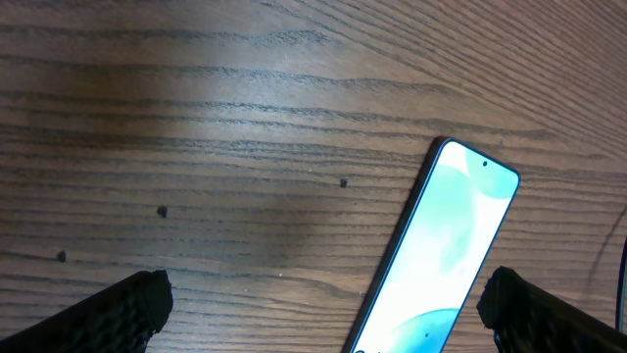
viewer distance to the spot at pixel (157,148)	13.6 cm.
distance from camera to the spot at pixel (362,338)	19.7 cm.
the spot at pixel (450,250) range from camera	20.3 cm.
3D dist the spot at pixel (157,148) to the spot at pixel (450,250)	17.8 cm.
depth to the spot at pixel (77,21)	11.7 cm.
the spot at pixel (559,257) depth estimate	26.6 cm.
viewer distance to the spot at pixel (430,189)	18.7 cm.
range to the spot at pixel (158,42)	12.8 cm.
